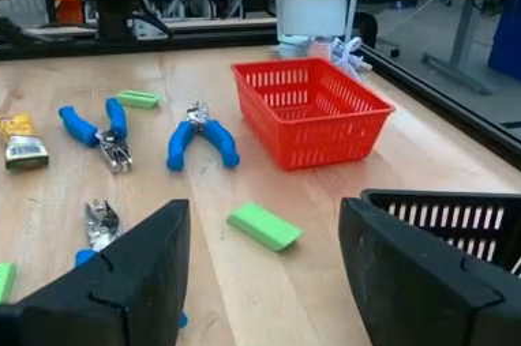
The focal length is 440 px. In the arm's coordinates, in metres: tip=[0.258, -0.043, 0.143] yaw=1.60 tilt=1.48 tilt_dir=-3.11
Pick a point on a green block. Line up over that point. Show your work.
Green block: pixel (263, 226)
Going straight down, the gripper lands: below the image
Gap right in the image ≈ 0.018 m
Gap up in the image ≈ 0.174 m
Image right, in the arm's axes = (cos(yaw), sin(yaw)) = (cos(1.60), sin(1.60)) = (-0.029, 1.000)
Image up, in the arm's axes = (-sin(yaw), cos(yaw)) = (-1.000, -0.029)
Move = gap right × image right + gap up × image up = 0.018 × (-0.029, 1.000) + 0.174 × (-1.000, -0.029) = (-0.175, 0.013) m
Target = tip + move = (0.258, -0.043) + (-0.175, 0.013) = (0.083, -0.030) m
Length of the move = √((-0.175)² + 0.013²) = 0.175 m
Already lined up (within 0.02 m)? 0.175 ≥ 0.02, so no
